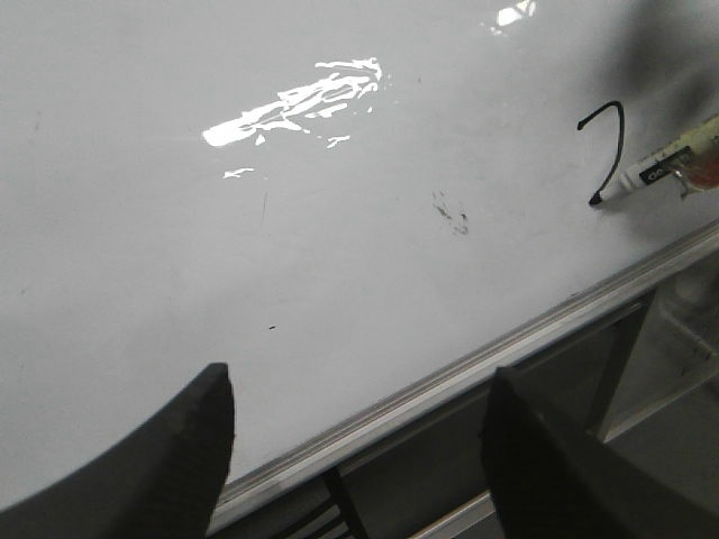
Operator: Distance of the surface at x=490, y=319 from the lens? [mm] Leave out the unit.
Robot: 328
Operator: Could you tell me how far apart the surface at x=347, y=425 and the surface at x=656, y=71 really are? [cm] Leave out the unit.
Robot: 27.1
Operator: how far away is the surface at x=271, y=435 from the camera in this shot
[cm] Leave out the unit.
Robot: 30.0
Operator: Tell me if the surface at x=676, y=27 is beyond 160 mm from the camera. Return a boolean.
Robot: true
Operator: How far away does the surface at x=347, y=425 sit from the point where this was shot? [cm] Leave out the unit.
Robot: 31.2
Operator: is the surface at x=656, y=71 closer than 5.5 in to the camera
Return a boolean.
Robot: false
